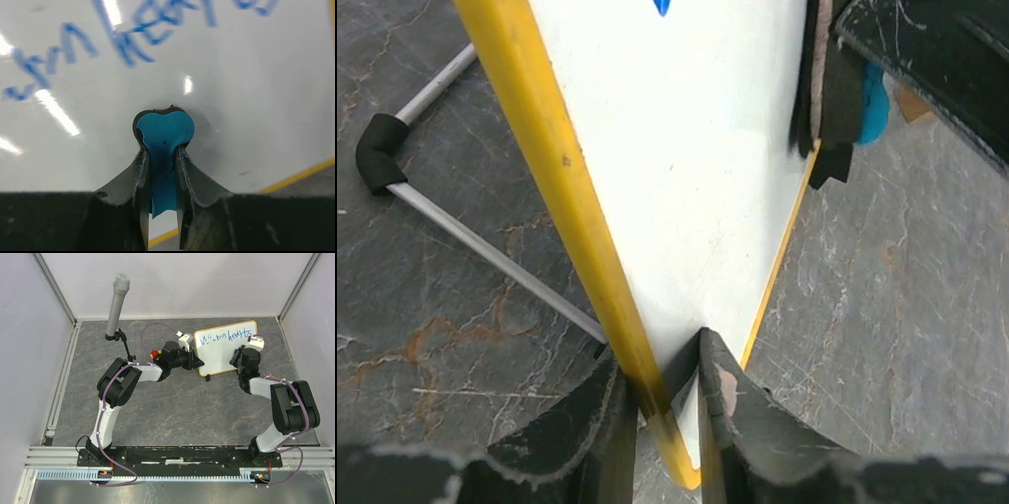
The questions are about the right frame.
does the board located at (685, 186) fall within 3 centimetres of gripper tips
(yes/no)
=> no
